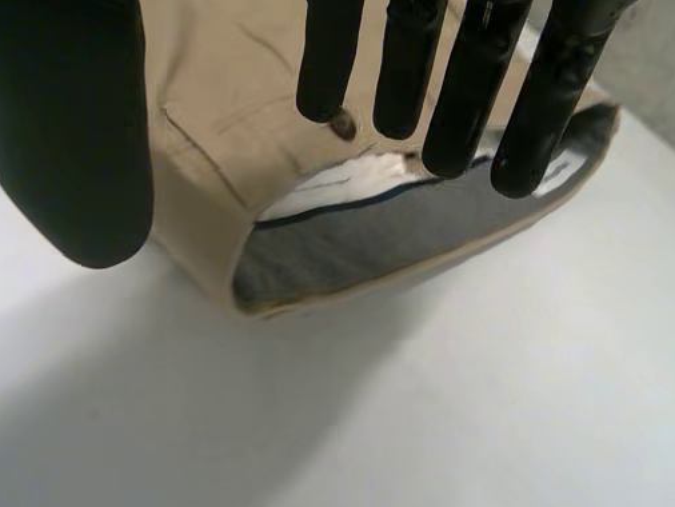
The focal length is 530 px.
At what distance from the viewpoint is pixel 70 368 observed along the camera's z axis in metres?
0.15

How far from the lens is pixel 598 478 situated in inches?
8.50

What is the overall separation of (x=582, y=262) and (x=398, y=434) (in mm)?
187

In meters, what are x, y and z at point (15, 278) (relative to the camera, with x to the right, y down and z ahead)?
(-0.096, 0.007, 0.155)

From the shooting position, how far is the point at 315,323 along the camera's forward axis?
19.3 cm

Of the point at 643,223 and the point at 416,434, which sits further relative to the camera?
the point at 643,223

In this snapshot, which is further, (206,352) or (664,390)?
(664,390)

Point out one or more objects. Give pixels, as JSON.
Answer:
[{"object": "waistband", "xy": [391, 240]}]

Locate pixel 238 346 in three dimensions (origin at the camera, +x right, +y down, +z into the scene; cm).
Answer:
(-3.3, 3.0, 17.4)

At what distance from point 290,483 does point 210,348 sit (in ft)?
0.15

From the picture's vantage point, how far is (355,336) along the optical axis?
198mm

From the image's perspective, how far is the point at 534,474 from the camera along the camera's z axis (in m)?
0.20

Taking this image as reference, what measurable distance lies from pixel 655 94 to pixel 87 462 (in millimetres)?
656

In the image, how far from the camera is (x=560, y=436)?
0.22m

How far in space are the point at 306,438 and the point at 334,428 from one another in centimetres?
1.1

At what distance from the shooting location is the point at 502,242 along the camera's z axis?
0.28 meters

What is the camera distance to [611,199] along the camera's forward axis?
396 mm

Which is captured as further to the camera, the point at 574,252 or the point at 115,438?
the point at 574,252
